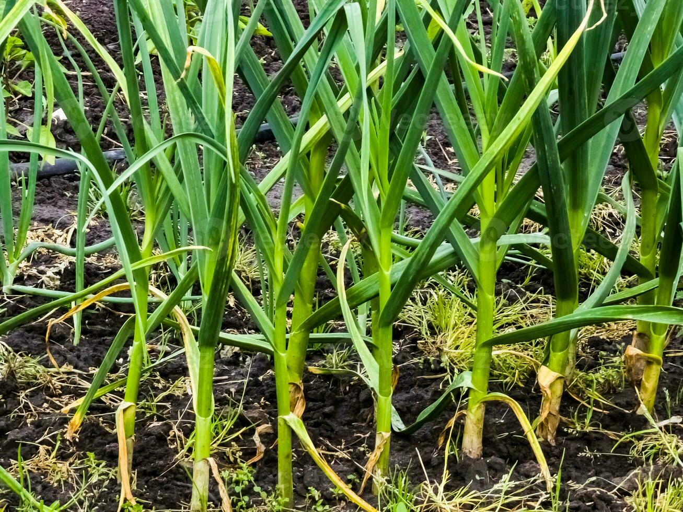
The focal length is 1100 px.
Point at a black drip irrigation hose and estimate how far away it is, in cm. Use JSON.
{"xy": [115, 157], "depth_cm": 155.0}
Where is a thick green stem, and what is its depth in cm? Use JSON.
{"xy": [305, 282], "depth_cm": 98.6}
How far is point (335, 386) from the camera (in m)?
1.119
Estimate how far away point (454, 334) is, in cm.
116.8
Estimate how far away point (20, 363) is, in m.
1.114
